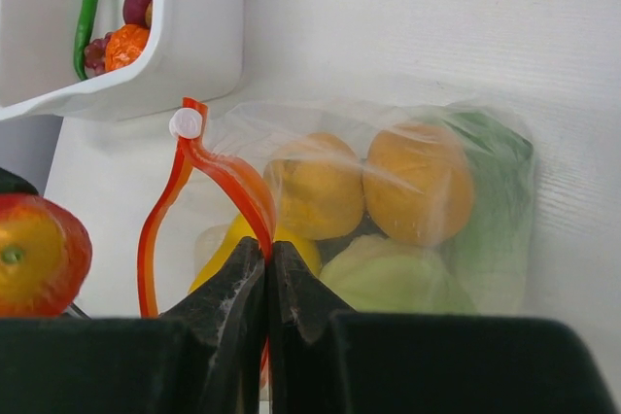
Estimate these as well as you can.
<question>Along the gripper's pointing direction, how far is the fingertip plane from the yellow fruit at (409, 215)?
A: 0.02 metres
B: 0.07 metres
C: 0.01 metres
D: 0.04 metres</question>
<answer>B</answer>
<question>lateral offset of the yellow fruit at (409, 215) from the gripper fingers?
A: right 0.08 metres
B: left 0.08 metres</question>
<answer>A</answer>
